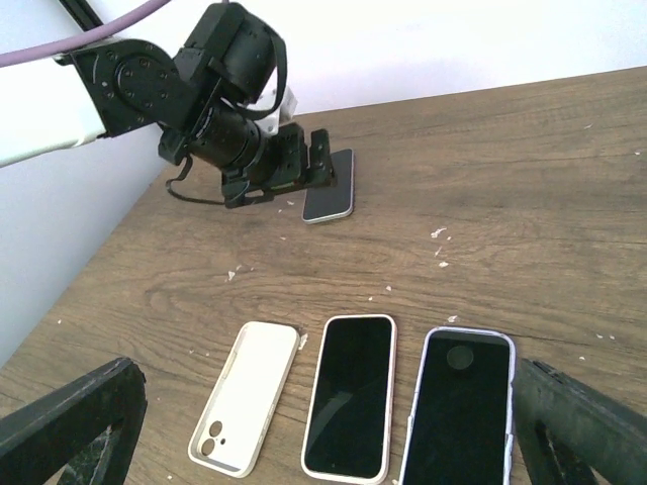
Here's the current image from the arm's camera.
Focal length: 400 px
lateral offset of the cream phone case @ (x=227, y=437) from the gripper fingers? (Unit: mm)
97 millimetres to the left

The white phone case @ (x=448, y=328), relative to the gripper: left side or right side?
right

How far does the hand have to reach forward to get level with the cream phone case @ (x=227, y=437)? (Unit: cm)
19.7 centimetres

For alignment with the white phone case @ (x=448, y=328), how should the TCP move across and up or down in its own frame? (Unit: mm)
114 millimetres to the right / 157 millimetres down

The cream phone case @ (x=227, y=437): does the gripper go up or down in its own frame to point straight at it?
down

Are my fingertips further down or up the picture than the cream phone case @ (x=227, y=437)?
up

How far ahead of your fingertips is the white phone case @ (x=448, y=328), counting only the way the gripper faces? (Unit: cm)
22.8 centimetres

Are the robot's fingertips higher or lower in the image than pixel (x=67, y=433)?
higher

